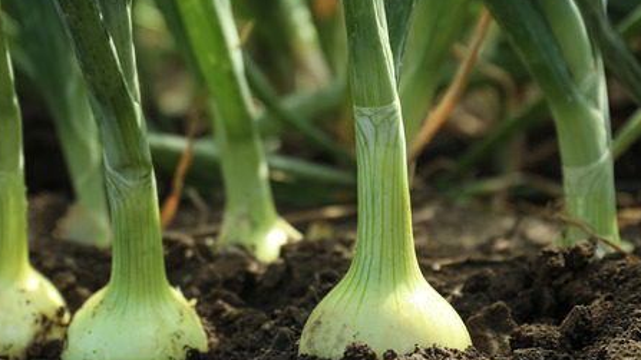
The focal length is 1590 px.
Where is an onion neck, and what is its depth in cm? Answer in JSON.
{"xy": [383, 201], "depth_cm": 71.4}
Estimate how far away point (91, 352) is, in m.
0.748
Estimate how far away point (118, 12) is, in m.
0.731
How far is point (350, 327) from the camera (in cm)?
70.5
